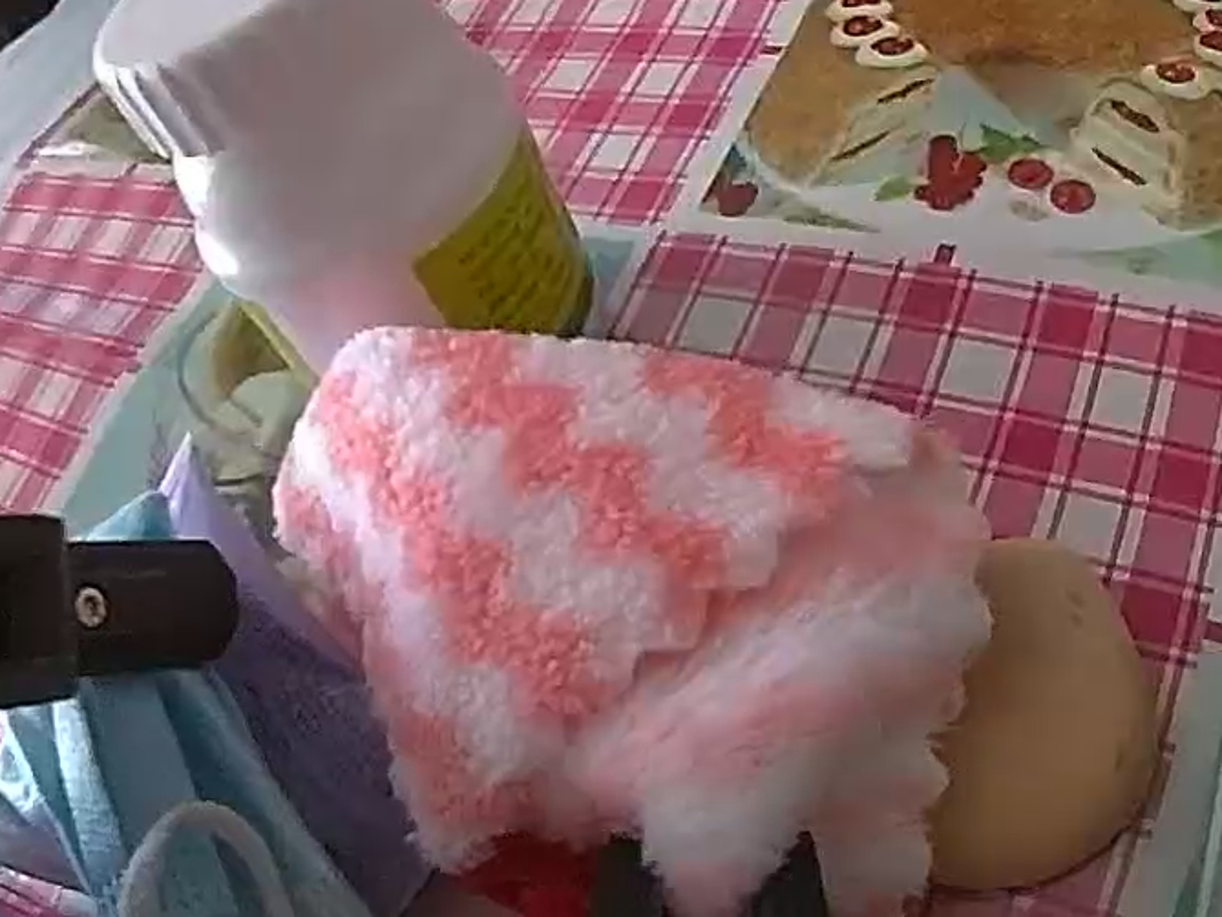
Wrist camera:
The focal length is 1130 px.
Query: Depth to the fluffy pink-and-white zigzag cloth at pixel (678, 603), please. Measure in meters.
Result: That's 0.119 meters.
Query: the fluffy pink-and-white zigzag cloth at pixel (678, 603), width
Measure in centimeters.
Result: That'd be about 5.7 centimeters.
